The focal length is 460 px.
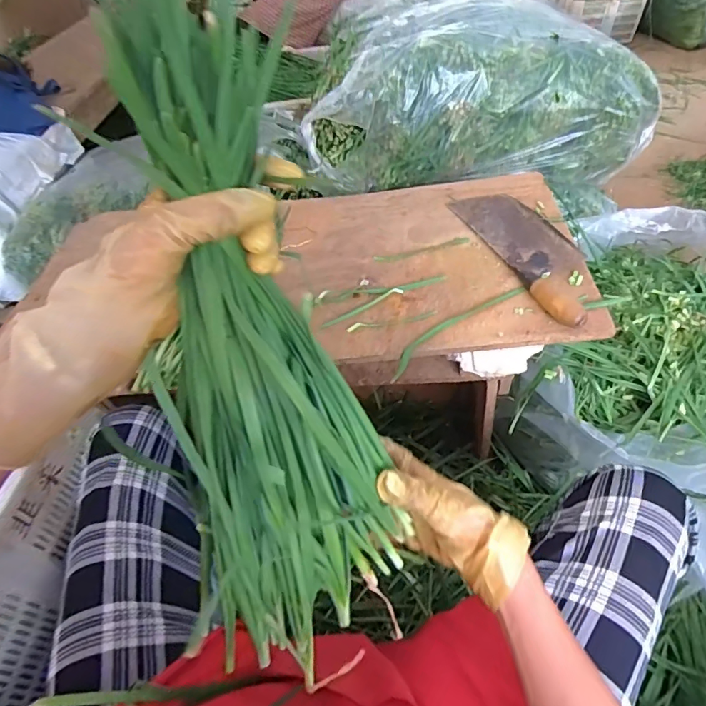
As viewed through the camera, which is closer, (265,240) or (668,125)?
(265,240)

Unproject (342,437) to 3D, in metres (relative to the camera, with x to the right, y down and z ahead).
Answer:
(-0.004, 0.057, 0.334)

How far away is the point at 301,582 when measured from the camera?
0.32 m

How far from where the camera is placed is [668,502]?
0.43 metres

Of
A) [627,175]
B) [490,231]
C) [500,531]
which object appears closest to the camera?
[500,531]

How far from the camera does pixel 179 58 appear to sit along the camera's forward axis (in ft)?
0.73

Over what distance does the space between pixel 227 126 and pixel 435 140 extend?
0.61 m

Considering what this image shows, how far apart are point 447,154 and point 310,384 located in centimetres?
63.9

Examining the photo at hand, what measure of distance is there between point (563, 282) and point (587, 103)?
42.8cm

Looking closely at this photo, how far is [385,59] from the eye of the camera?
691 mm

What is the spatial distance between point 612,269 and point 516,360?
0.38 meters

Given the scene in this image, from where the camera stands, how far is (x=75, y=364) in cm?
26.3

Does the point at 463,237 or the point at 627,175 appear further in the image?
the point at 627,175

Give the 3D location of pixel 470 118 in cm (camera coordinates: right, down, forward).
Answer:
(20.5, -40.7, 73.0)

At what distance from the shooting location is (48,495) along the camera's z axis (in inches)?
31.11

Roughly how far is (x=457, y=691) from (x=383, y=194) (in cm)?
64.8

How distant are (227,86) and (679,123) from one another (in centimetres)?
219.0

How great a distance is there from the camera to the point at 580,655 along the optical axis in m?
0.32

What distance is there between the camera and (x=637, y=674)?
1.240 ft

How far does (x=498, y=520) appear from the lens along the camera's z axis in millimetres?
367

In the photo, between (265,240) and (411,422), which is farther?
(411,422)

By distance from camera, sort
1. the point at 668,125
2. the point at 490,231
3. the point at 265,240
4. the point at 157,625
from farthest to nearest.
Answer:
1. the point at 668,125
2. the point at 490,231
3. the point at 157,625
4. the point at 265,240

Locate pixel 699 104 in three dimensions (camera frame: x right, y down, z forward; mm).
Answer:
(1518, -1084, 1717)
